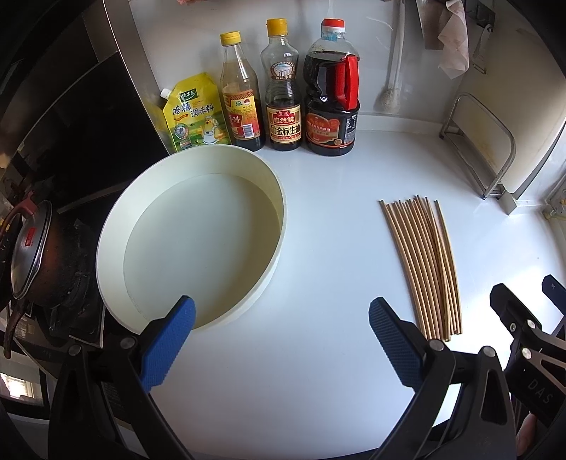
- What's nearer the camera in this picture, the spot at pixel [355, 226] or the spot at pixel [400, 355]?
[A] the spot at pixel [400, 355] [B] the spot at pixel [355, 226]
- [A]
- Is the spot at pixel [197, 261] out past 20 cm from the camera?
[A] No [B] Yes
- [B]
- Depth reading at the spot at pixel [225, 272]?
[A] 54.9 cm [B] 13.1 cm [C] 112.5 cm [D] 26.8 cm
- [D]
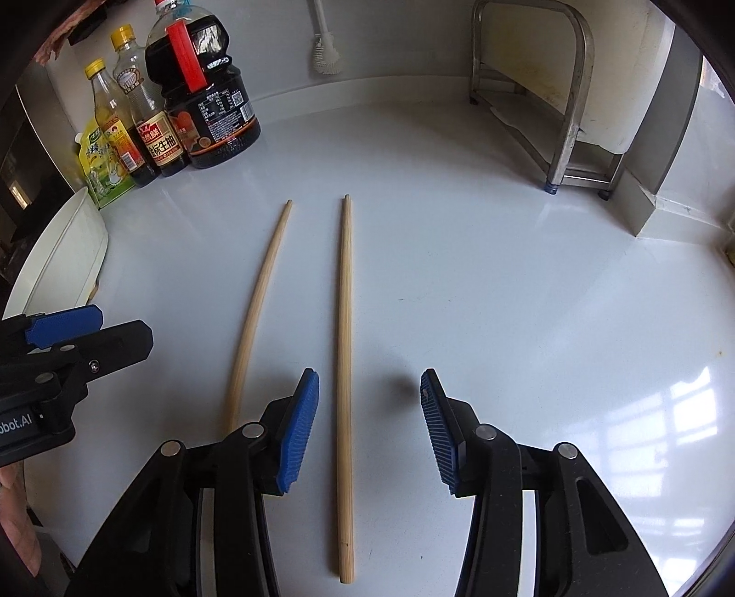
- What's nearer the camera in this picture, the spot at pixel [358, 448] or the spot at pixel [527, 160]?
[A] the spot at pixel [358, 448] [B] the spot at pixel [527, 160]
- [A]
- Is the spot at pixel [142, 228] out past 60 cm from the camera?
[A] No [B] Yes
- [A]
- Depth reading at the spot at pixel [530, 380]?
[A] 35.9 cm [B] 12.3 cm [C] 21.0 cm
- [B]
